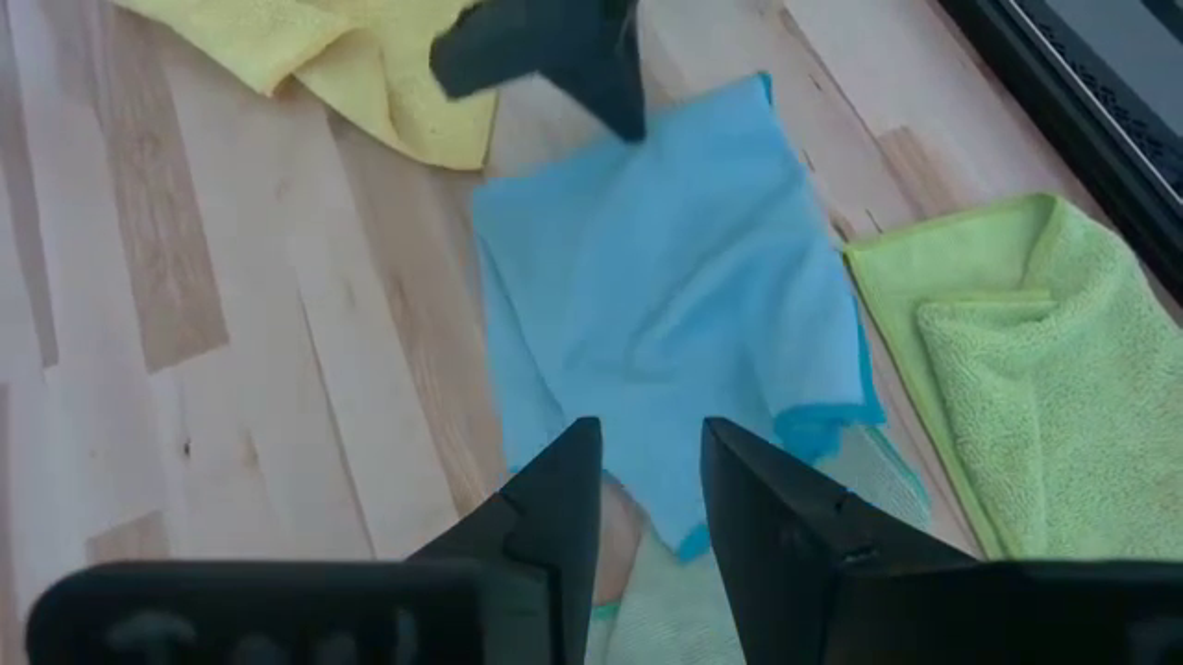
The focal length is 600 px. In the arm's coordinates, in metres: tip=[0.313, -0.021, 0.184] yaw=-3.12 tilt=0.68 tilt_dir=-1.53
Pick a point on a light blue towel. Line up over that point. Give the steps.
Light blue towel: pixel (671, 314)
Where the gripper would land: (620, 502)
Offset right in the image ≈ 0.027 m
Offset up in the image ≈ 0.091 m
Image right, in the arm's axes = (cos(yaw), sin(yaw)) = (cos(-3.12), sin(-3.12)) = (-1.000, -0.022)
Image up, in the arm's axes = (-sin(yaw), cos(yaw)) = (0.022, -1.000)
Move = offset right · image right + offset up · image up = 0.027 · (-1.000, -0.022) + 0.091 · (0.022, -1.000) = (-0.025, -0.092) m
Goal = tip + move = (0.313, -0.021) + (-0.025, -0.092) = (0.288, -0.113) m
Distance to move = √((-0.025)² + (-0.092)²) = 0.095 m
Lined up already (within 0.02 m)? 0.095 ≥ 0.02, so no
